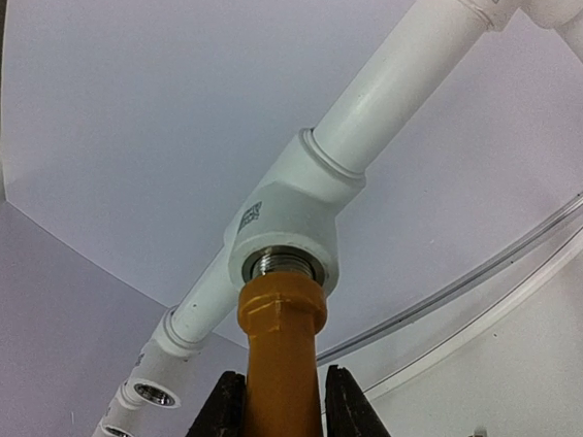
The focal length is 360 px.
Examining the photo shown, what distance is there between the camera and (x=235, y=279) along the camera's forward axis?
115 millimetres

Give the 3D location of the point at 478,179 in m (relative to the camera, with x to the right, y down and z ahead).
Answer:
(0.259, -0.052, 0.446)

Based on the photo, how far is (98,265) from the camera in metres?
0.85

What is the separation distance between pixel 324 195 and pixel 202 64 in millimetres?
385

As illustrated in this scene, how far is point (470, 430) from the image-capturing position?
366 millimetres

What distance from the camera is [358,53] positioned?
1.236 feet

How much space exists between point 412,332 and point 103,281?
74.5 cm

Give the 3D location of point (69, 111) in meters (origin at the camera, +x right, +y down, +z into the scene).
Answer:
(-0.395, -0.188, 0.529)

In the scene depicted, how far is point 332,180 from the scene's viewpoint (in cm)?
11.9

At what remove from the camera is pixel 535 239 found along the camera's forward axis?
17.86 inches

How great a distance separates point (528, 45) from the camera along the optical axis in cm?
31.1

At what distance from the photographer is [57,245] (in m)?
0.80

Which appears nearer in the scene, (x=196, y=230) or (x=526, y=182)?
(x=526, y=182)

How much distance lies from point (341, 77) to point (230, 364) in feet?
2.56

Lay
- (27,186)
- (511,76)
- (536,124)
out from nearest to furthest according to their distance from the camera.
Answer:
1. (511,76)
2. (536,124)
3. (27,186)

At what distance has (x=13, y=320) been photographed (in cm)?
63.4

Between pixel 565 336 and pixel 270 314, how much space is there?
418 mm

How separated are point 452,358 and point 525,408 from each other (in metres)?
0.16

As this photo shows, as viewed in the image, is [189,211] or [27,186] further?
[27,186]

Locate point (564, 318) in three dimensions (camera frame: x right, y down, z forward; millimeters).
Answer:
(334, 125, 334)

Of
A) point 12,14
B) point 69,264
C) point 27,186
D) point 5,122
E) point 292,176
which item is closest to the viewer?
point 292,176

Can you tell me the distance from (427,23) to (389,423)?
1.884 feet

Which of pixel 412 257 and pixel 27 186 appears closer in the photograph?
pixel 412 257
